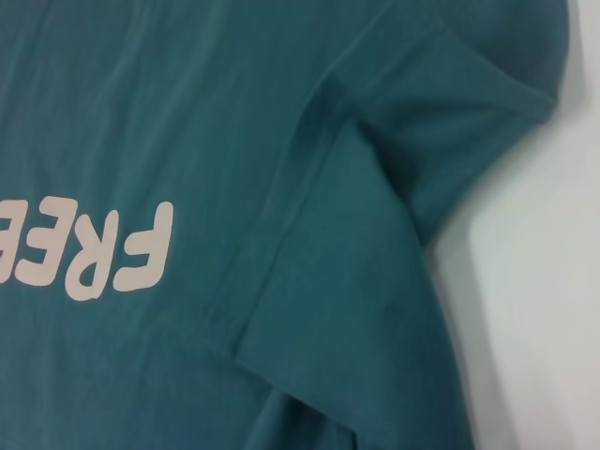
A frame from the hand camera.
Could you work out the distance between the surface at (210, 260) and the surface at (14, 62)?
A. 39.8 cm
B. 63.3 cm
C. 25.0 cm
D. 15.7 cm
C
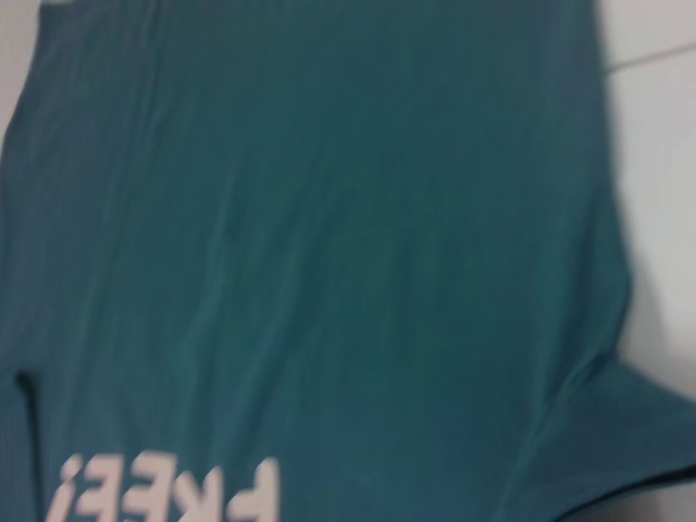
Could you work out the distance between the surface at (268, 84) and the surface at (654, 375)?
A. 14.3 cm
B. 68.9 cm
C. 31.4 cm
C
